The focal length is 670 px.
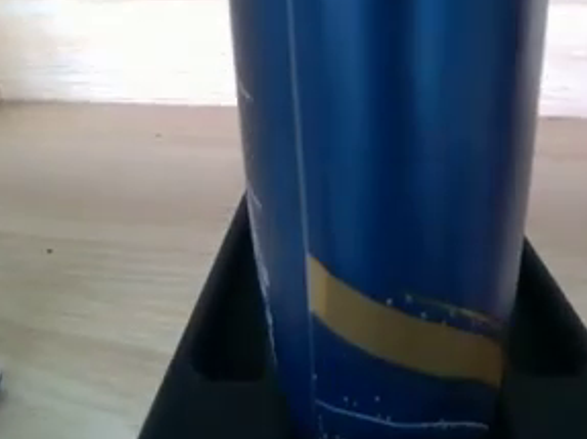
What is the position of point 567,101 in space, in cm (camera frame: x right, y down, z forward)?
(16.8, -7.3, 40.1)

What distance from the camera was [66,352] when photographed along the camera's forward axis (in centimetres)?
28.8

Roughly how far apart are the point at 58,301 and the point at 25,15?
10.16 inches

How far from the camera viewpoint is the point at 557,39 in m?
0.385

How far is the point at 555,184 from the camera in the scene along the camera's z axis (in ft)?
1.169

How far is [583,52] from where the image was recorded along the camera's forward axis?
1.259 ft

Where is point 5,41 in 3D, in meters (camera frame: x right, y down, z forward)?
(-0.211, -0.131, 0.494)

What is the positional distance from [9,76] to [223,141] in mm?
200

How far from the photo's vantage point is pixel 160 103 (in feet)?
1.592

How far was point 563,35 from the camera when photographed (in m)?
0.384

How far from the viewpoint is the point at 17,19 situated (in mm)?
481

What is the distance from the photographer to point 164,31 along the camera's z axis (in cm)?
45.5

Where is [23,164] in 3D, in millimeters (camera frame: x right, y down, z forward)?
(-171, -35, 431)

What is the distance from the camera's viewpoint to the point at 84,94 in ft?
1.637
